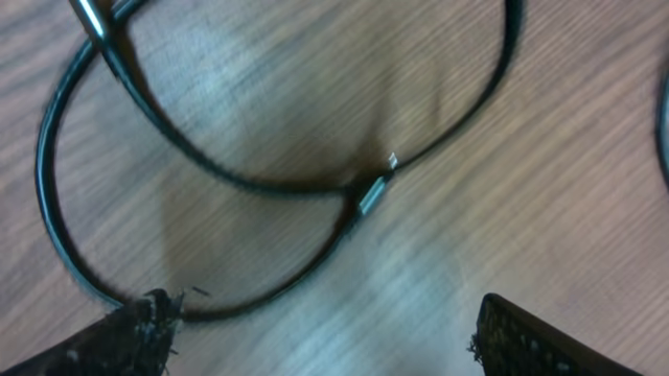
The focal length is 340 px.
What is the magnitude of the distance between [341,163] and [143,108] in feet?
0.280

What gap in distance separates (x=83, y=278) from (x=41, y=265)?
1.6 cm

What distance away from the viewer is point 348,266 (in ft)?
0.542

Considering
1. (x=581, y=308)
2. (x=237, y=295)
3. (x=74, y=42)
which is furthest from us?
(x=581, y=308)

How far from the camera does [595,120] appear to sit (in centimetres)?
17.7

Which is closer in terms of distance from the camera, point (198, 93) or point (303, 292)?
point (198, 93)

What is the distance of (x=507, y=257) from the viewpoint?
0.594 feet

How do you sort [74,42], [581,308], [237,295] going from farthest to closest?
[581,308] → [237,295] → [74,42]

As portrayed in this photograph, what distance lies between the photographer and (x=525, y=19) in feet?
0.526

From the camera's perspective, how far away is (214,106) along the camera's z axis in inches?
5.56

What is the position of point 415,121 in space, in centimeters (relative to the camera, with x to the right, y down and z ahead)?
(3.9, -3.0, 15.9)

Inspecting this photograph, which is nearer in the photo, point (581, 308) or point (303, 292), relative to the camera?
point (303, 292)

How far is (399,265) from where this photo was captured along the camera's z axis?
0.558 ft

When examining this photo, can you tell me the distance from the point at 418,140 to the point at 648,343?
206 mm

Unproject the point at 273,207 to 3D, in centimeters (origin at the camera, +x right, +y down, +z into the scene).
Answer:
(-2.6, 0.9, 15.3)

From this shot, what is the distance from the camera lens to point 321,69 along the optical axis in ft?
0.482

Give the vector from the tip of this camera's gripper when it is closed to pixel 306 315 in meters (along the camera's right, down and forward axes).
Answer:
(-0.012, 0.028, 0.071)

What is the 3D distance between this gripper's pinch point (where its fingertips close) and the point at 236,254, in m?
0.073

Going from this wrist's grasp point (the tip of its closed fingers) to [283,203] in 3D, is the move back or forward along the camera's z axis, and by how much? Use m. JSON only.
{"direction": "forward", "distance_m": 0.059}

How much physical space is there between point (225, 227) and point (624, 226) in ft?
0.723

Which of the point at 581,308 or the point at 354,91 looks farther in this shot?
the point at 581,308

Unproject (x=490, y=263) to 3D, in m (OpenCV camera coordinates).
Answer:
(0.085, 0.041, 0.180)

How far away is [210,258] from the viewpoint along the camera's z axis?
152mm

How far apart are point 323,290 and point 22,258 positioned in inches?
5.00

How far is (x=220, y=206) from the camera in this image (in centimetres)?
14.9

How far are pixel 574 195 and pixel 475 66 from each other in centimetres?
9.2

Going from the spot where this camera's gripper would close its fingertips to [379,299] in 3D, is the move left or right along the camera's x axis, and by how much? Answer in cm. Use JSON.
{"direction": "right", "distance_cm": 2.5}
